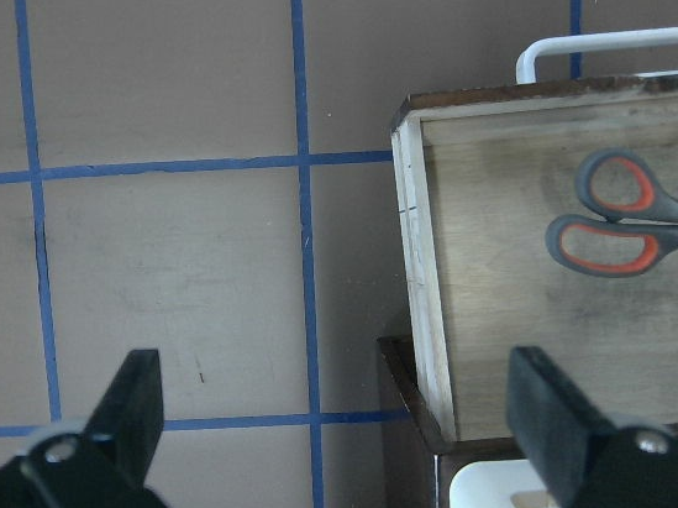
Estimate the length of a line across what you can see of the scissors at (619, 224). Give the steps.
True size ≈ 8.6 cm
Opposite edges: (593, 275), (649, 167)
Size in the image = sqrt((649 - 593)^2 + (275 - 167)^2) = 122 px
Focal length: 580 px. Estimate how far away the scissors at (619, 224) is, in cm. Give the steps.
Distance from the camera = focal length * true size / size in the image = 580 * 8.6 / 122 = 40.9 cm
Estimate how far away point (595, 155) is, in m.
0.40
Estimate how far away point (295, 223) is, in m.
0.52
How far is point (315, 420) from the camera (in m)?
0.53
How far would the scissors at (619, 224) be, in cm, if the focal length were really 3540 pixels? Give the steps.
Distance from the camera = focal length * true size / size in the image = 3540 * 8.6 / 122 = 249.5 cm
